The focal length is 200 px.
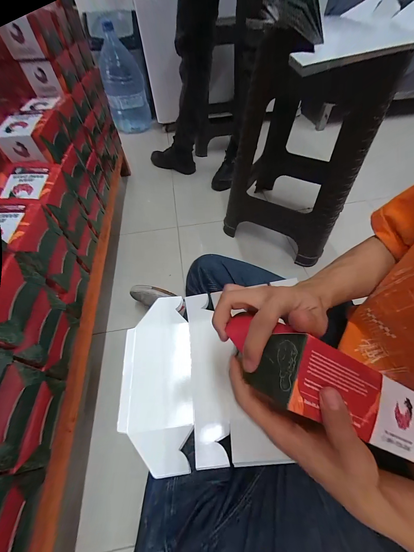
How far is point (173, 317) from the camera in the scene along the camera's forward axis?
0.42 m

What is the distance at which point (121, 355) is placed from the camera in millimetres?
564

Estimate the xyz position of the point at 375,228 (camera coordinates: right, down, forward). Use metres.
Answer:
(0.271, -0.077, 0.327)

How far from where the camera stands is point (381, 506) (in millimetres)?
167

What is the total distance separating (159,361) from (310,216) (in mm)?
523

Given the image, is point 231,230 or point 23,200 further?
point 231,230

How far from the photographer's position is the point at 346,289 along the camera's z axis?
0.27 m

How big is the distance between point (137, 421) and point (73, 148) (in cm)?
58.9

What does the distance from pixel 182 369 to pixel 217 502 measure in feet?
0.58

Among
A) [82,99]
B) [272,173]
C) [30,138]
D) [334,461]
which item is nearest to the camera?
[334,461]

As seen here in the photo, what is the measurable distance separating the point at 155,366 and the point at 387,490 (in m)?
0.32

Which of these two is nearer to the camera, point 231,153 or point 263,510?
point 263,510

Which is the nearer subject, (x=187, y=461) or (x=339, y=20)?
(x=187, y=461)

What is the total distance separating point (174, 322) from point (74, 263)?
9.69 inches

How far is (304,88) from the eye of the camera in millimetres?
589

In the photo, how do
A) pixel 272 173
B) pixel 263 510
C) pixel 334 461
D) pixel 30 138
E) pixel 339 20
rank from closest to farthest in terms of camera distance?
pixel 334 461
pixel 263 510
pixel 30 138
pixel 339 20
pixel 272 173

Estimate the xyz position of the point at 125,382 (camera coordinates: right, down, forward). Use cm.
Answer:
(-14.4, 18.7, 35.7)

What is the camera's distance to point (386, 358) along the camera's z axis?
0.30m

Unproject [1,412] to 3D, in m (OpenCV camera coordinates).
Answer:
(-0.242, 0.160, 0.239)

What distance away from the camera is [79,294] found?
0.44 metres

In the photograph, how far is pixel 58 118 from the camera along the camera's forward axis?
430mm

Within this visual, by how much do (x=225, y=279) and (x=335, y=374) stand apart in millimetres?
267

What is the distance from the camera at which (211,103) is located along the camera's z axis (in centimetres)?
116.0
